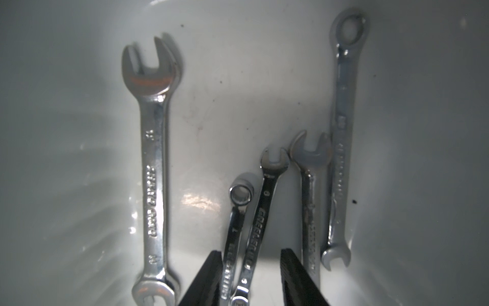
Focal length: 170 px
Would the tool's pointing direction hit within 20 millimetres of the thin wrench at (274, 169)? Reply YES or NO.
NO

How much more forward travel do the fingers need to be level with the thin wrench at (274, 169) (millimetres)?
16 millimetres

